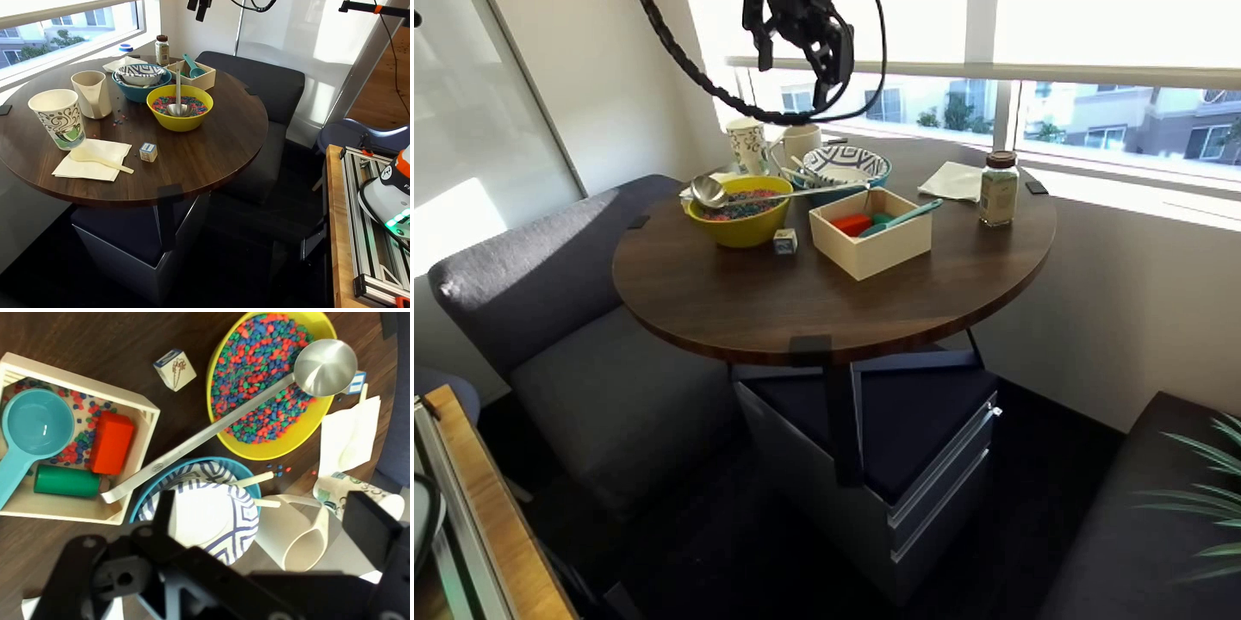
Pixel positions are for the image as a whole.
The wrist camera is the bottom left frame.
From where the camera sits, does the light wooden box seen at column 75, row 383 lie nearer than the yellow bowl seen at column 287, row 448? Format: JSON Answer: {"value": true}
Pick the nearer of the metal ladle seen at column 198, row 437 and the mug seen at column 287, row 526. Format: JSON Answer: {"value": "metal ladle"}
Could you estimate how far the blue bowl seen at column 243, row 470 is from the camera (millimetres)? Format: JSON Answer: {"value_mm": 379}
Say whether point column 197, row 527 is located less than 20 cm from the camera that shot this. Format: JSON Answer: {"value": false}
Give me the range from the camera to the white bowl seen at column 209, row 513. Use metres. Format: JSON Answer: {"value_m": 0.408}
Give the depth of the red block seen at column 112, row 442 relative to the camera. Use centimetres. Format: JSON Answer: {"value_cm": 32.1}
